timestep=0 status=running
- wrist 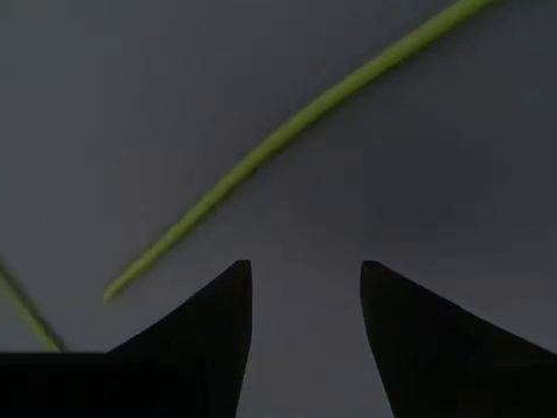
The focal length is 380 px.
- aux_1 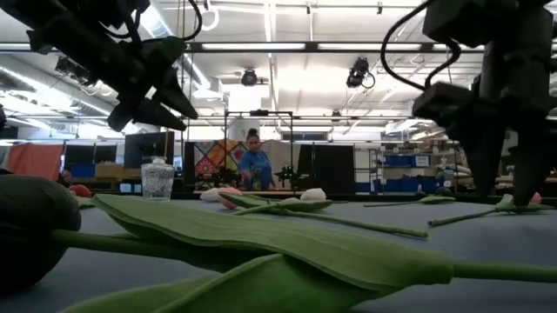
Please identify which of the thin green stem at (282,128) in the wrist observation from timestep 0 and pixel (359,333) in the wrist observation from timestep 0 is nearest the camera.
The thin green stem at (282,128) in the wrist observation from timestep 0
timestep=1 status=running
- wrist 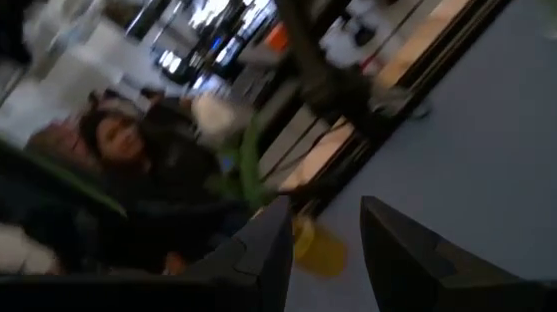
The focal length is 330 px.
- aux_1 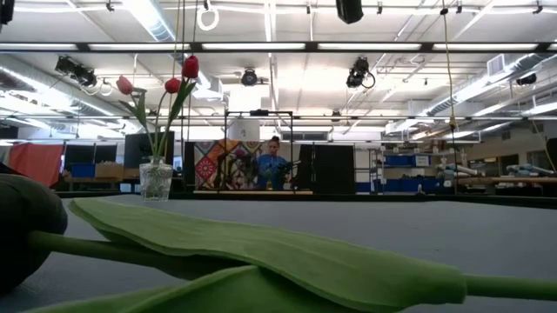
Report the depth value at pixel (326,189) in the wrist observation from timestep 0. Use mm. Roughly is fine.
~118 mm
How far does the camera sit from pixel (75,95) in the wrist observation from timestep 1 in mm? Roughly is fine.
~4322 mm
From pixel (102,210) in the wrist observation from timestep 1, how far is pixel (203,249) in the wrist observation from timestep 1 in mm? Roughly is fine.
~175 mm
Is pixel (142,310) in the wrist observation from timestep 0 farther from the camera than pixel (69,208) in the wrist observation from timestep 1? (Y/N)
N
